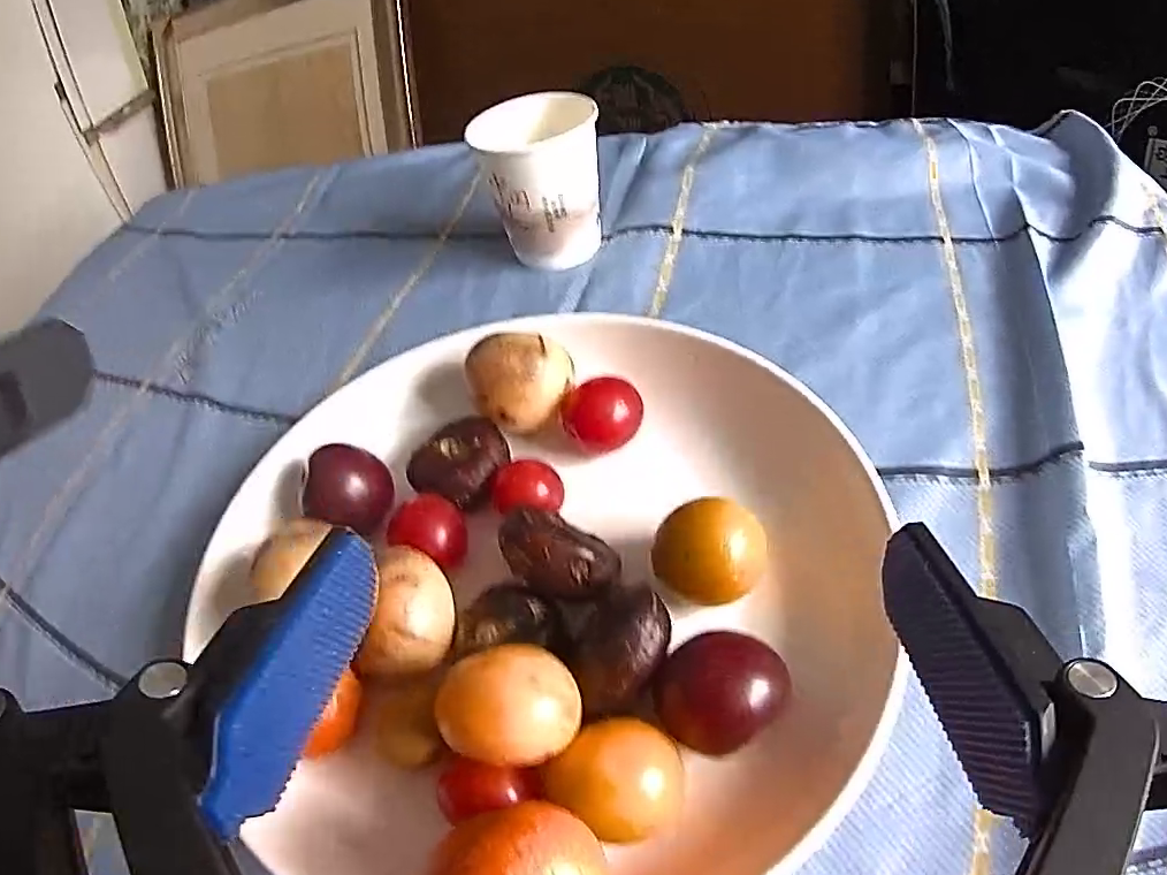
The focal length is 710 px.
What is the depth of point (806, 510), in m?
0.245
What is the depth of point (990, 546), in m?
0.237
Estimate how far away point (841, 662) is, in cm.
19.8
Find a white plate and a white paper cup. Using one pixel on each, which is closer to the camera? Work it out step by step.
White plate: at (742, 387), depth: about 27.8 cm
White paper cup: at (540, 191), depth: about 36.7 cm
Comparison: 27.8 < 36.7
Closer to the camera: white plate
